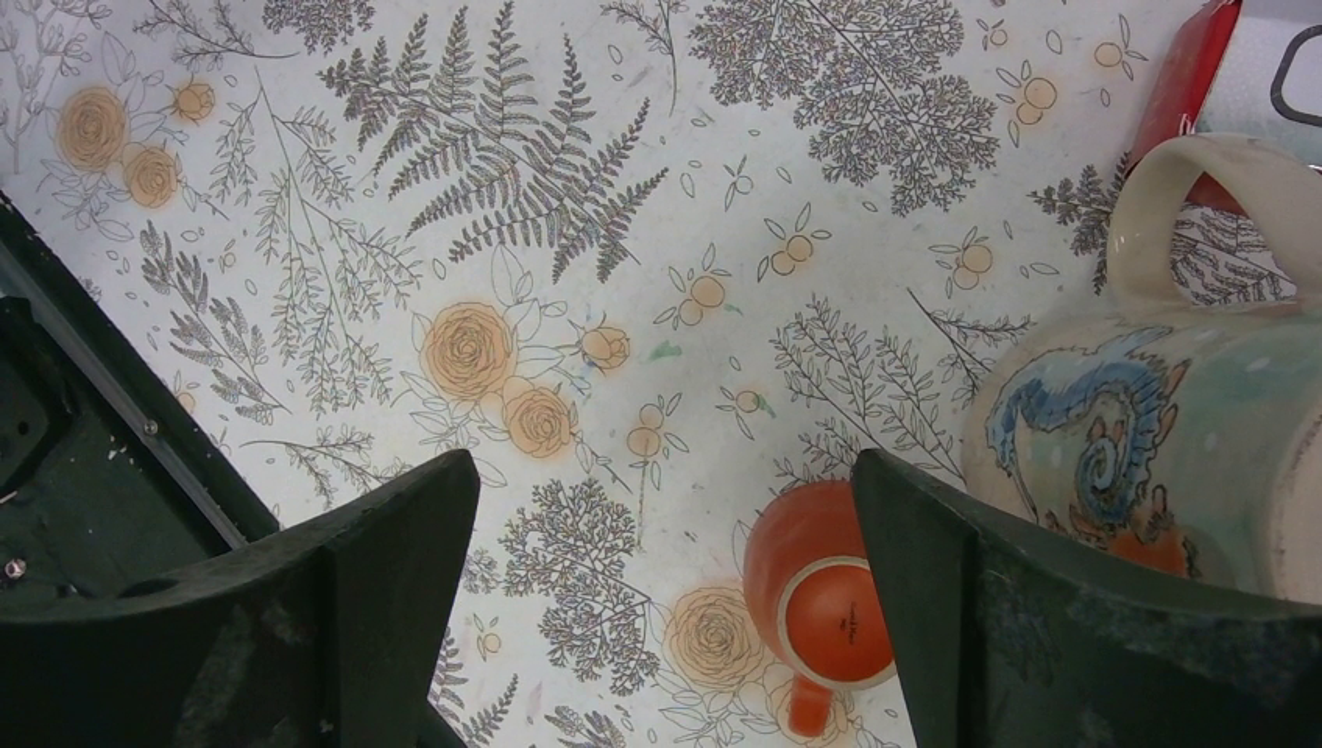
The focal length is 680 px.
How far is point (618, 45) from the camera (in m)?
0.26
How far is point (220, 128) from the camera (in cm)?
29.4
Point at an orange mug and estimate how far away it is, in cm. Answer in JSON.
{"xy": [809, 591], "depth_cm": 19.0}
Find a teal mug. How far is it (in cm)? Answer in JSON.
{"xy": [1145, 444], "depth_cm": 12.7}
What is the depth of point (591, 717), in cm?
25.9
